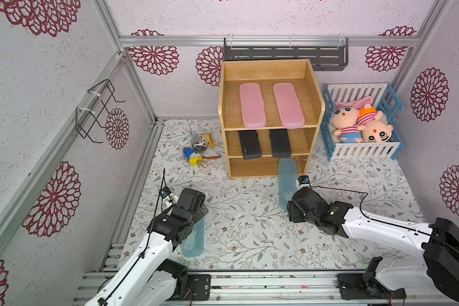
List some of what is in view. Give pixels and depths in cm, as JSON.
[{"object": "black pencil case", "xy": [281, 135], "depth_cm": 92.5}, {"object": "pink plush pig toy", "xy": [344, 116], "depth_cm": 103.5}, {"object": "blue white toy crate", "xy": [386, 100], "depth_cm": 115.4}, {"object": "orange striped plush toy", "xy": [374, 128], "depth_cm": 101.0}, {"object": "blue yellow keychain toy", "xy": [195, 158], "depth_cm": 102.8}, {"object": "grey plush keychain toy", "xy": [199, 145], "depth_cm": 105.5}]
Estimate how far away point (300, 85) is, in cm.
89.7
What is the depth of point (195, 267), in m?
0.797
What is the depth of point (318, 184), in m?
0.998
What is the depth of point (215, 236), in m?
0.861
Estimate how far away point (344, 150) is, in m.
1.029
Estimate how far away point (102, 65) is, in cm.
88.3
